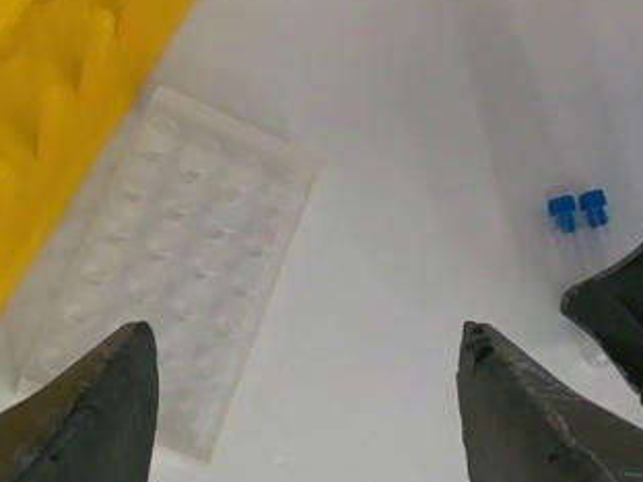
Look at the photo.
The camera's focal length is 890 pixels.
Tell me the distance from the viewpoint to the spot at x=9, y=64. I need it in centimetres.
36.2

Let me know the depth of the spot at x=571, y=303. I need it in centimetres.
41.8

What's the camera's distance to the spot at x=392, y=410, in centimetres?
39.2

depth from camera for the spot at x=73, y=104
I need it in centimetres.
36.8

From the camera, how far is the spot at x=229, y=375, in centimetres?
37.2

